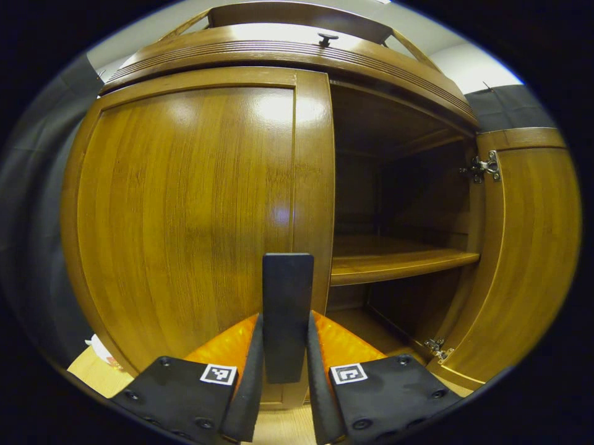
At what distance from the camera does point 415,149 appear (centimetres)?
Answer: approximately 34.8 centimetres
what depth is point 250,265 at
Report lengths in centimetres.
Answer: approximately 14.7 centimetres
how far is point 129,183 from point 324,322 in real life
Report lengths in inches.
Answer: approximately 7.6 inches
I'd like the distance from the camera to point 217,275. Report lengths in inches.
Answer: approximately 5.6 inches
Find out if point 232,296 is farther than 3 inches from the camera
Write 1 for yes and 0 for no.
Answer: 1
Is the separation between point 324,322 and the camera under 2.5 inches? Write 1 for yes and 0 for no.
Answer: 0
